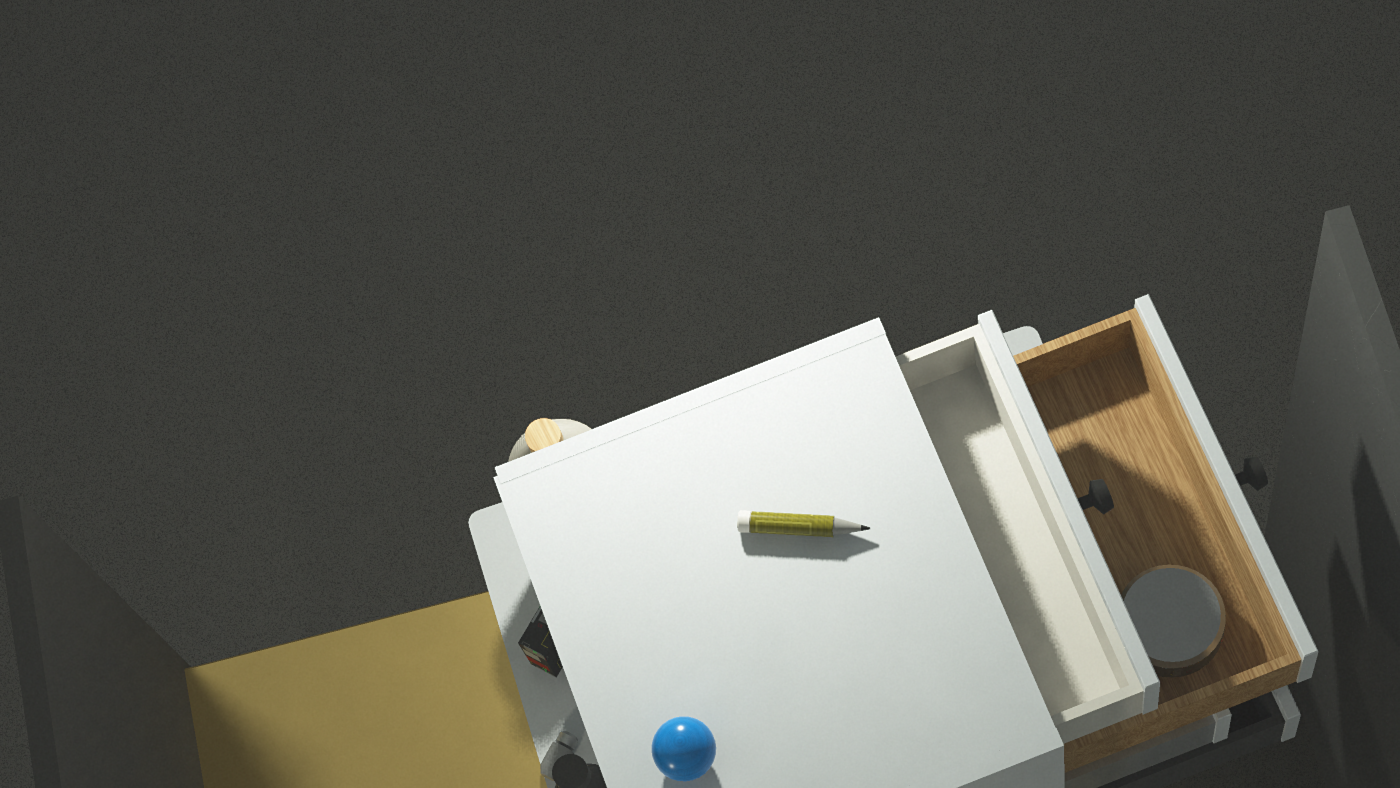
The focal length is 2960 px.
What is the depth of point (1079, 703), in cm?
224.9
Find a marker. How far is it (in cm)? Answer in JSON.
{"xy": [795, 524], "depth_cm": 221.6}
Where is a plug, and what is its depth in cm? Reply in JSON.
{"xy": [556, 750], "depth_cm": 266.4}
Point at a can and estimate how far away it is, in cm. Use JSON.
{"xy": [1176, 618], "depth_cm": 232.3}
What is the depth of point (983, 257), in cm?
347.5
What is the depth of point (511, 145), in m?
3.601
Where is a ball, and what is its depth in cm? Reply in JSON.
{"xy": [683, 748], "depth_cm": 213.2}
